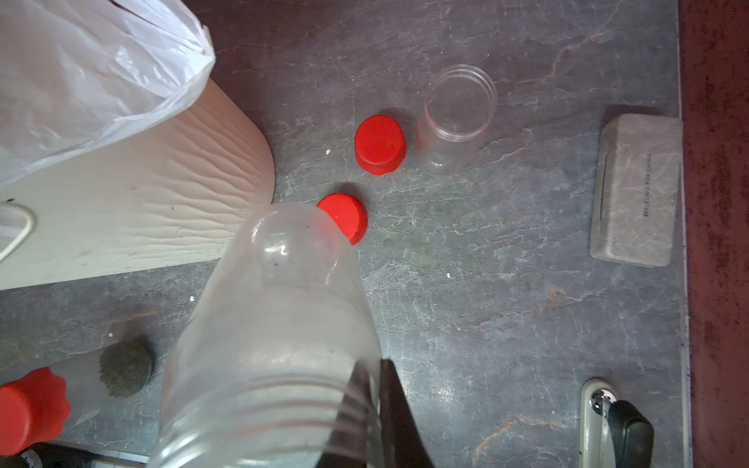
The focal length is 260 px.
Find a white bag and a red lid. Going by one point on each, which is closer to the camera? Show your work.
White bag: pixel (105, 65), depth ~ 13.7 cm
Red lid: pixel (378, 140), depth ~ 34.3 cm
Compare the depths: 13.7 < 34.3
Closer to the camera: white bag
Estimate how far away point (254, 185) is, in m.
0.330
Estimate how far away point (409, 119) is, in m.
0.371
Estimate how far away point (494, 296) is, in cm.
34.0
